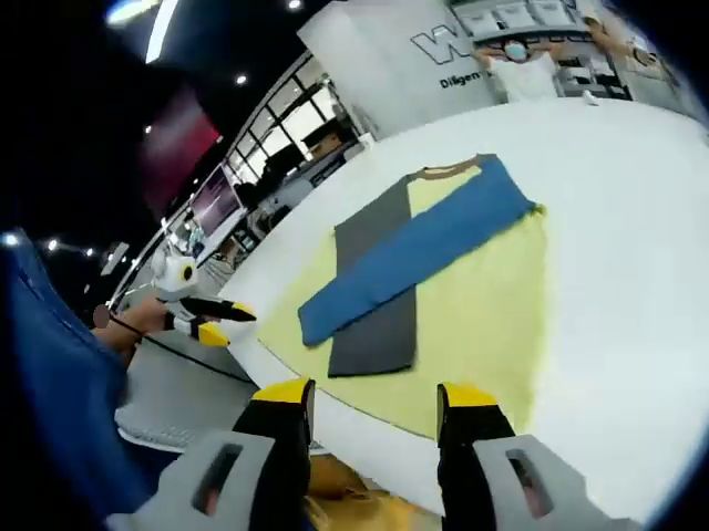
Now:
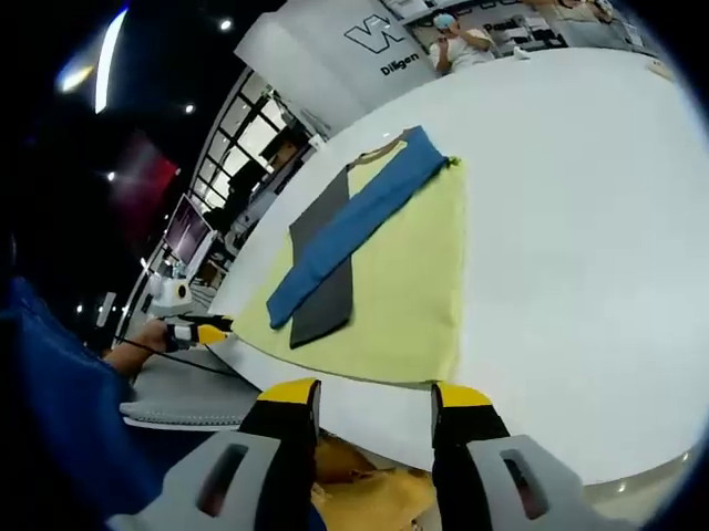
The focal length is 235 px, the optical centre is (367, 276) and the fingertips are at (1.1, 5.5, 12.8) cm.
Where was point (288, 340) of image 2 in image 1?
[326, 365]
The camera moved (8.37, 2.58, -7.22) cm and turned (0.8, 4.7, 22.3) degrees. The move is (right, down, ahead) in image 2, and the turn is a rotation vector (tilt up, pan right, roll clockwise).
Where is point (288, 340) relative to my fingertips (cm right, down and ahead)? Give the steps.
In image 1: (326, 365)
Lens distortion: too large to triangulate
Estimated depth ≈ 25.3 cm
Right of the camera ≈ -9.1 cm
Down from the camera ≈ 7.4 cm
Offset = (right, down, depth) - fingertips = (-9.1, 7.4, 25.3) - (1.1, 5.5, 12.8) = (-10.2, 1.9, 12.5) cm
Between the fingers? no
